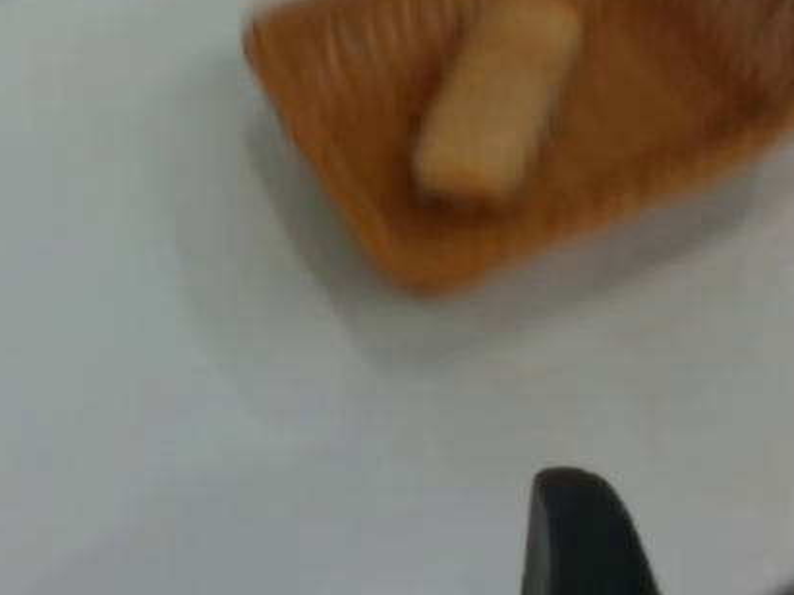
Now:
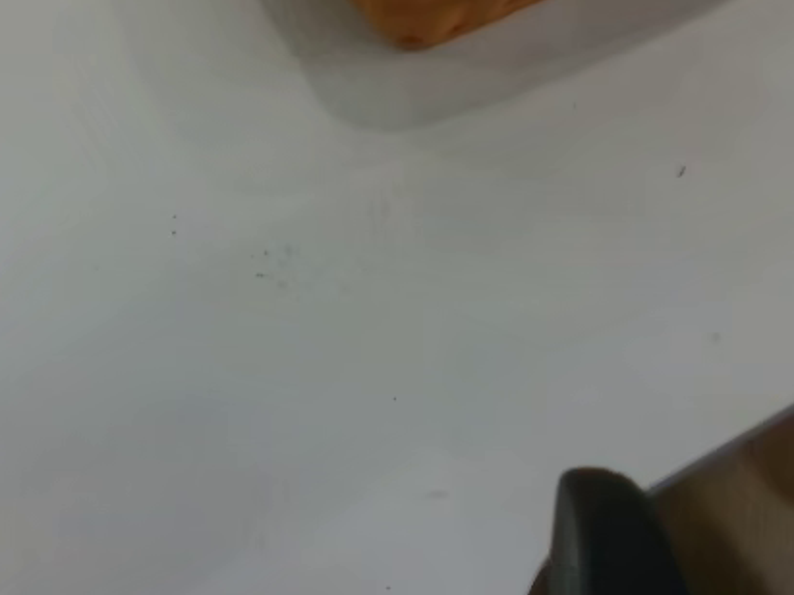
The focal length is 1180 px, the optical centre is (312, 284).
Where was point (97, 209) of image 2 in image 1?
[165, 453]
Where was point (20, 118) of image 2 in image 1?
[98, 372]
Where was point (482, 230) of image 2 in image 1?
[489, 469]
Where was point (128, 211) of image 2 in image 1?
[191, 455]
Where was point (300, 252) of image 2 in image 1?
[337, 490]
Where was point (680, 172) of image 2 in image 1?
[655, 416]
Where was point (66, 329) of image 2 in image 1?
[142, 563]
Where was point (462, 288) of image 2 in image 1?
[475, 522]
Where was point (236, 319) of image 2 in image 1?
[285, 552]
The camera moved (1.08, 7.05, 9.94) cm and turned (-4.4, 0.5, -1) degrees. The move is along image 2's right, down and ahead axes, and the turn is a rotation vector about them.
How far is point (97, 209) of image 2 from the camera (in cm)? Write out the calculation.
Same point in image 1: (165, 453)
Lens distortion: small
With the camera's turn undone = (165, 453) rotated by (4.4, -0.5, 1) degrees = (154, 359)
Disparity in y = 359 − 209 = 150 px
Pixels from centre = 359 − 284 = 75 px
Depth = (focal length × move down − pixels from centre × move ahead) ÷ disparity = (1180 × 7.05 − 75 × 9.94) ÷ 150 = (8319 − 745.5) ÷ 150 = 7573.5 ÷ 150 = 50.5 cm
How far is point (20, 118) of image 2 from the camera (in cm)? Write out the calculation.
Same point in image 1: (98, 372)
Lens distortion: small
With the camera's turn undone = (98, 372) rotated by (4.4, -0.5, 1) degrees = (87, 277)
Disparity in y = 277 − 118 = 159 px
Pixels from centre = 277 − 284 = -7 px
Depth = (focal length × move down − pixels from centre × move ahead) ÷ disparity = (1180 × 7.05 − (-7) × 9.94) ÷ 159 = (8319 − (-69.58)) ÷ 159 = 8388.58 ÷ 159 = 52.8 cm
